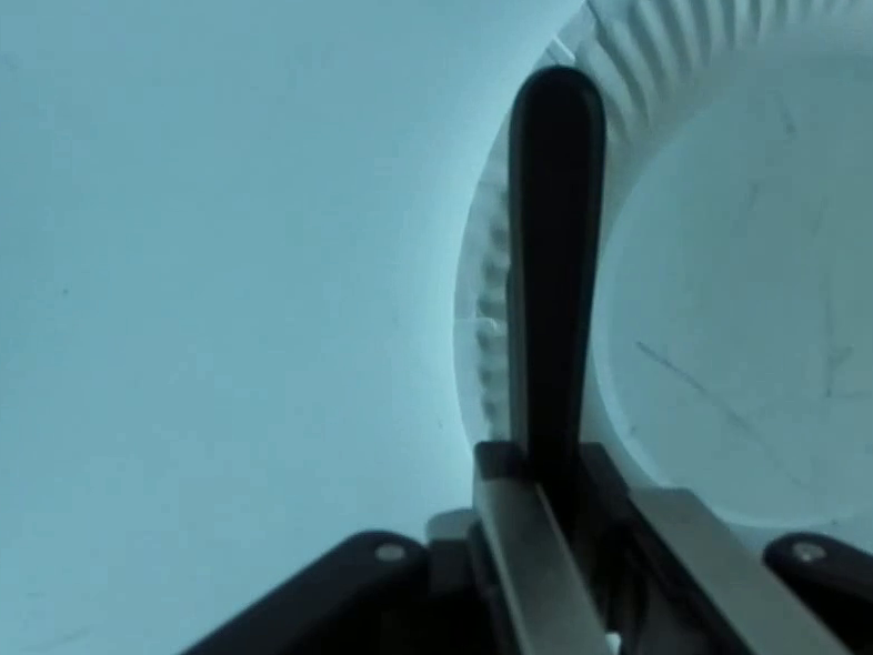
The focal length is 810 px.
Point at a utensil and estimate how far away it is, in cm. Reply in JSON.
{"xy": [559, 245], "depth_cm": 13.0}
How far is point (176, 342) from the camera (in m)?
0.22
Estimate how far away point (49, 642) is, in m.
0.23
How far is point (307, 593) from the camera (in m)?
0.11
